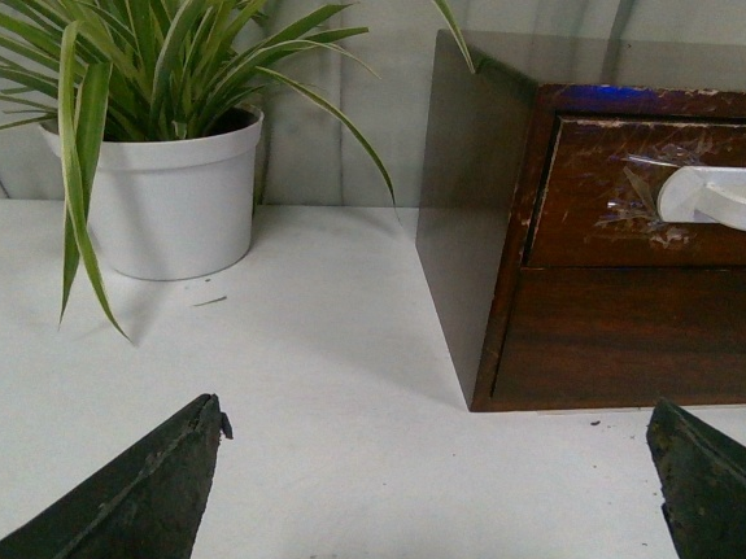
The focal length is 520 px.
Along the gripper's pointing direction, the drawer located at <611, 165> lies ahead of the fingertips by 7.1 in.
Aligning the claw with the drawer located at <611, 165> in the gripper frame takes 4.1 in to the right and 0.2 in up.
